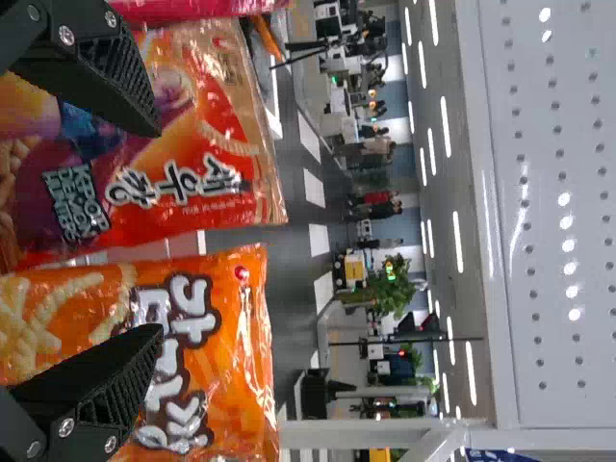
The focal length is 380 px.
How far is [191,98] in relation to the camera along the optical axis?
10.74 inches

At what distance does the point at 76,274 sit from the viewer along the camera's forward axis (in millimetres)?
241

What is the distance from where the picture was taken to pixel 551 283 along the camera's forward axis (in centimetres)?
24.5

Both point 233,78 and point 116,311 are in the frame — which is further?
point 233,78

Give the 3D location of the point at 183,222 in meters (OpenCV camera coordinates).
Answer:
(-0.093, -0.004, 0.274)

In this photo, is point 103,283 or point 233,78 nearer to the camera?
point 103,283

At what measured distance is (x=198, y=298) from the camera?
0.27 meters

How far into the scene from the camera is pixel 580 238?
0.794 ft

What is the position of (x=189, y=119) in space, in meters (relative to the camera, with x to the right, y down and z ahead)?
(-0.088, -0.078, 0.269)

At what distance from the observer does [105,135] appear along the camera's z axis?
257mm

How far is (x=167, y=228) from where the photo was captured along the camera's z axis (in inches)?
10.75

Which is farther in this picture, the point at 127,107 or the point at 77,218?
the point at 77,218

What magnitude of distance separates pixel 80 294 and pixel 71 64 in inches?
6.92

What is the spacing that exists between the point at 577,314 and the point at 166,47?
33.7cm

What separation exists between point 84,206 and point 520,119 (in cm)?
30.1

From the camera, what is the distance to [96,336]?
0.753ft

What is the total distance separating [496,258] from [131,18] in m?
0.31

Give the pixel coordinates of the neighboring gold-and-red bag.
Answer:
(192,125)
